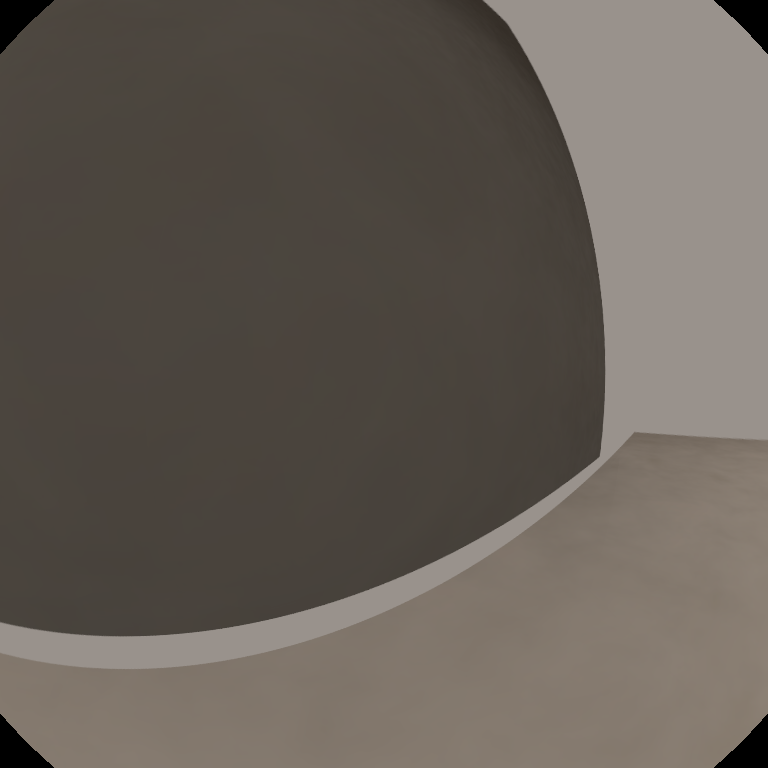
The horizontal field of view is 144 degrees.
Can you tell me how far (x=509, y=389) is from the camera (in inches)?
21.16

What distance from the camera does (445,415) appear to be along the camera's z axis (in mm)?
425

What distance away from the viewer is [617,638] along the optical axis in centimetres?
18.3

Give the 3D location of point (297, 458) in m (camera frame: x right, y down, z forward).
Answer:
(-0.087, 0.075, 0.292)

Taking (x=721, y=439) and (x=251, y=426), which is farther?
(x=721, y=439)

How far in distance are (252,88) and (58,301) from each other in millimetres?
328

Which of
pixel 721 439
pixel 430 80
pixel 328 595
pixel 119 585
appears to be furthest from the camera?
pixel 721 439

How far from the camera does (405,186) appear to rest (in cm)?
37.6

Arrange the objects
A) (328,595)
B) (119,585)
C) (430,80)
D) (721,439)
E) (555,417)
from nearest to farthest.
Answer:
1. (119,585)
2. (328,595)
3. (430,80)
4. (555,417)
5. (721,439)

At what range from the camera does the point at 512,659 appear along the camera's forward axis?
7.93 inches

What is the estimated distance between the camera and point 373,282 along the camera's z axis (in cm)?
34.6

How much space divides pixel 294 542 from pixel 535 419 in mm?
550

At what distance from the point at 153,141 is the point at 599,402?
145.3cm

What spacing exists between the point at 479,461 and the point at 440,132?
23.90 inches

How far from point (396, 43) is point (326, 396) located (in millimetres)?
766

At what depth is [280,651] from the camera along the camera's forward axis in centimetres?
21.4

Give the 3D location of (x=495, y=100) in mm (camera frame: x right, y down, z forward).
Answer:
(343, -873, 604)

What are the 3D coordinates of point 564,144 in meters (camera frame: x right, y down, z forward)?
(0.976, -1.295, 1.081)

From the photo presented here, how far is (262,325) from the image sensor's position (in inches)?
10.58

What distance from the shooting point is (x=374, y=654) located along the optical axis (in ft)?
0.740

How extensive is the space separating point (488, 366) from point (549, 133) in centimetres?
134.0

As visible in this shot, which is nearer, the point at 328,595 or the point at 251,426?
the point at 251,426

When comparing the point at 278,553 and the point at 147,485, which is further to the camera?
the point at 278,553
